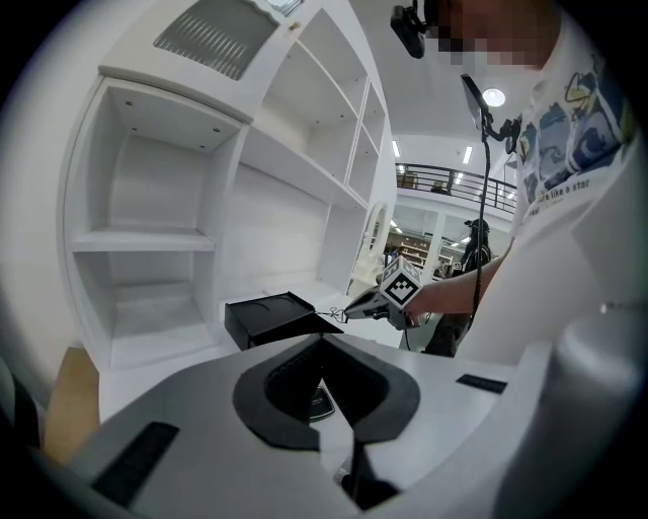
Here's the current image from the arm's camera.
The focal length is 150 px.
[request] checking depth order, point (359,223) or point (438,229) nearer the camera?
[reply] Point (359,223)
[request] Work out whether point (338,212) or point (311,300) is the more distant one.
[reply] Point (338,212)
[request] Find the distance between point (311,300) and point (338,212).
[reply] 532 millimetres
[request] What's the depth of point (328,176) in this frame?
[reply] 447 millimetres
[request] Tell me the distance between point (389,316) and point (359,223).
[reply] 605 millimetres
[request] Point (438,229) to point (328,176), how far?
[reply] 4129 millimetres
